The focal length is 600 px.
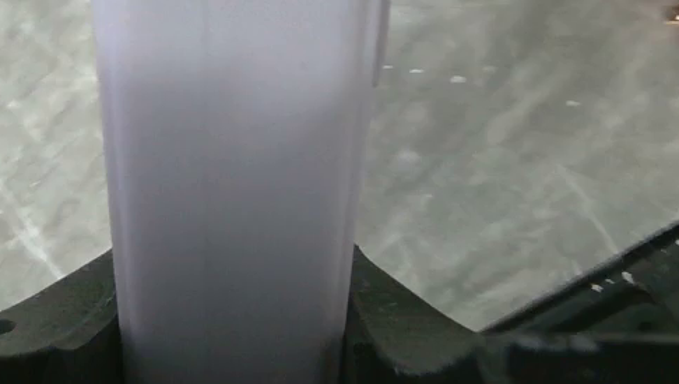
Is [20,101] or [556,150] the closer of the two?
[20,101]

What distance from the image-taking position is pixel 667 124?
23.4cm

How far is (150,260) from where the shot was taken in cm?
5.9

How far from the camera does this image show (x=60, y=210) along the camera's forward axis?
0.23 meters

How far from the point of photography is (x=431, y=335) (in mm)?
77

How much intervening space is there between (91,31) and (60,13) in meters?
0.01

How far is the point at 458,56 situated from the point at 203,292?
0.17 meters

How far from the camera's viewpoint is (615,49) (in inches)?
8.40

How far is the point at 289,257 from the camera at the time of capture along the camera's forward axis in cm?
6.1

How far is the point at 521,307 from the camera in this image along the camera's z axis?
0.29 m

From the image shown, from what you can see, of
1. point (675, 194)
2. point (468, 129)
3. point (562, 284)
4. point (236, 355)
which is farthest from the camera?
point (562, 284)

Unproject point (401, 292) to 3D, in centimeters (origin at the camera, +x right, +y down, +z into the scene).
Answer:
(0.9, 1.5, 9.5)

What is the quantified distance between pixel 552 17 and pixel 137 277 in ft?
0.60

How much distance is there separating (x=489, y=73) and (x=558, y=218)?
7.7cm

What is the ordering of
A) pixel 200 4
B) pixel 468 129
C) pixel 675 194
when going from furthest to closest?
1. pixel 675 194
2. pixel 468 129
3. pixel 200 4

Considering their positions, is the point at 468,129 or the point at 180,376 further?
the point at 468,129

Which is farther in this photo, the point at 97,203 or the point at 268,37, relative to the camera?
the point at 97,203

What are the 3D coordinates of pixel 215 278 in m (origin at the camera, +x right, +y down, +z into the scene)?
(-0.013, 0.009, 0.061)

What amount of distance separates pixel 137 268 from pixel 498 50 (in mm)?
175

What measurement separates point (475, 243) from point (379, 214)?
0.04 m

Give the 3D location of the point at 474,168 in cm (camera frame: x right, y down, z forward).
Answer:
(5.1, -0.9, 23.8)

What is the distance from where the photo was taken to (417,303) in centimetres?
9.1

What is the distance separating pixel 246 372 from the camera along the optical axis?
2.71 inches
